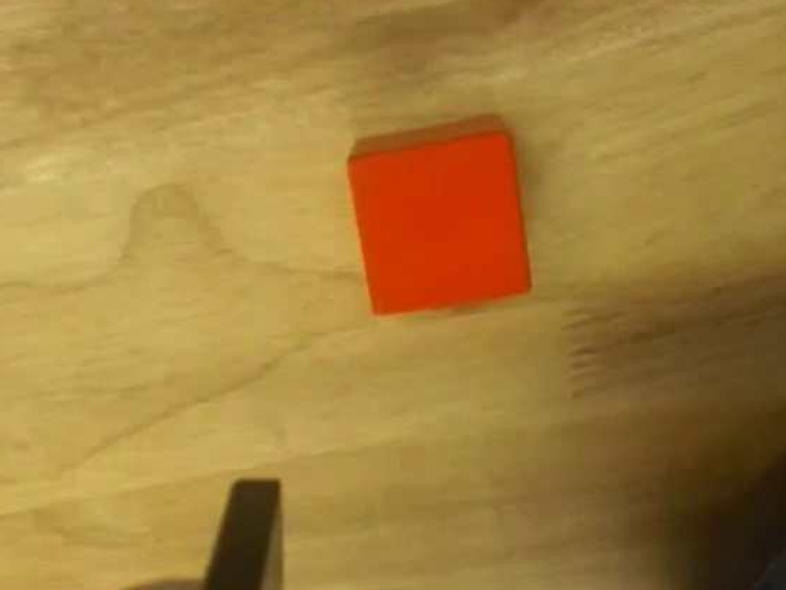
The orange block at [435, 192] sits 20.3 cm from the camera.
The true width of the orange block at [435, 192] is 3.2 cm.
